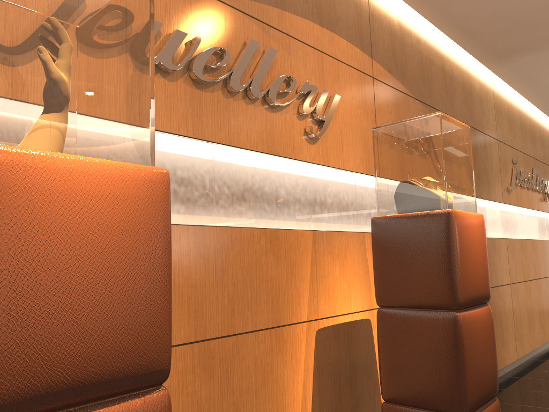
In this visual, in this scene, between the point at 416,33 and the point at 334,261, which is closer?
the point at 334,261

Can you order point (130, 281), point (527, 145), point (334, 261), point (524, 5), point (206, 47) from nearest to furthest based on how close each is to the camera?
1. point (130, 281)
2. point (206, 47)
3. point (334, 261)
4. point (524, 5)
5. point (527, 145)

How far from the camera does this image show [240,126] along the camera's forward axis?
2.43 metres

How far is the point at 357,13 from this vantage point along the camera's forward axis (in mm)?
3438

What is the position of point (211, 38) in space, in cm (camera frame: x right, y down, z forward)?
(-31, -83, 235)

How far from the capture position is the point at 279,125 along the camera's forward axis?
2.66 metres

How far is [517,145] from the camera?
20.2 ft

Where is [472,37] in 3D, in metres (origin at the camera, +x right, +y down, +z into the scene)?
(1.87, -1.59, 4.50)

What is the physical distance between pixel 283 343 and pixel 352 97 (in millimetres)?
1725

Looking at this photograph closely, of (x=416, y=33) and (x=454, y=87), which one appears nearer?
(x=416, y=33)

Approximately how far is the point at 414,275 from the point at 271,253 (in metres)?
0.74

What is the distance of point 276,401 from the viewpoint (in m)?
2.42

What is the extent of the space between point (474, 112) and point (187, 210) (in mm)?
3987

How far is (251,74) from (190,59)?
1.35 ft

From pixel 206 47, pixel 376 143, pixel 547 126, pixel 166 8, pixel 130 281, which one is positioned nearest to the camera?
pixel 130 281

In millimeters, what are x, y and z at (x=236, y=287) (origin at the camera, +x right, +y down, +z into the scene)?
(-185, 395, 2297)

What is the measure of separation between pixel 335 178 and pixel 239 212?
0.88m

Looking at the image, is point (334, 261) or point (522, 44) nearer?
point (334, 261)

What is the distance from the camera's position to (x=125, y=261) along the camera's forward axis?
0.98m

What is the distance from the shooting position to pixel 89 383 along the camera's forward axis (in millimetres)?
906

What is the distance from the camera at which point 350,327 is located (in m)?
2.97

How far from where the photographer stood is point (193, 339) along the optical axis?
2.08 metres

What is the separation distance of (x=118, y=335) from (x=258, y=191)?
1590 mm
